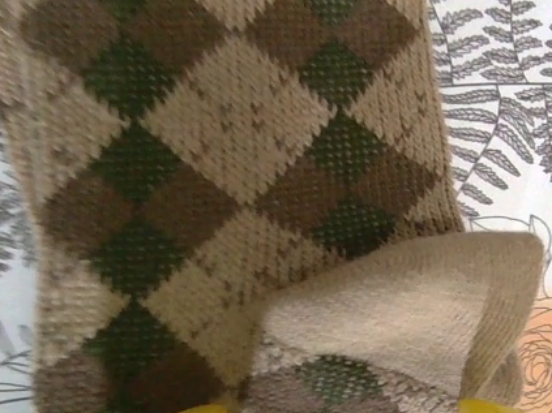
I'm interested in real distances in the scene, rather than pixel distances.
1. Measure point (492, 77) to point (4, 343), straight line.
approx 0.117 meters
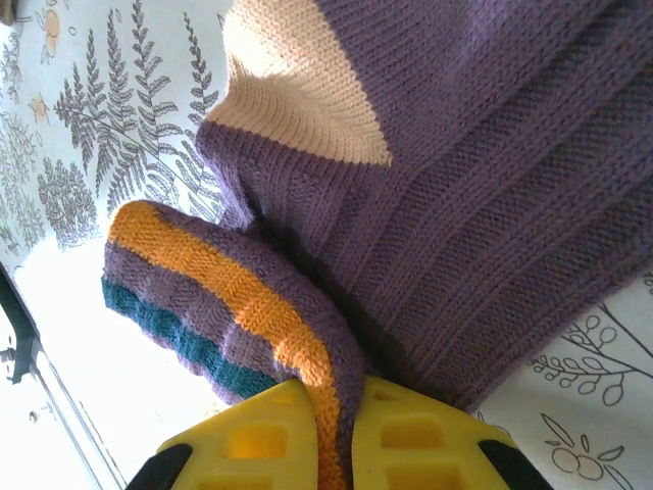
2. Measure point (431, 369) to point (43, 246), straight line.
approx 0.247 meters
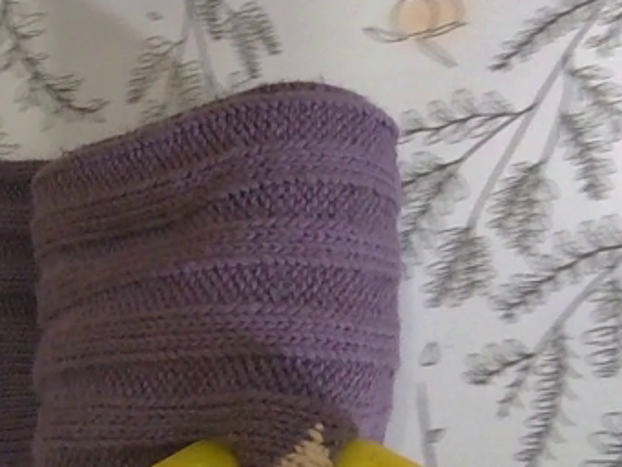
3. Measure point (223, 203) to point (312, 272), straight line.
approx 0.015 meters
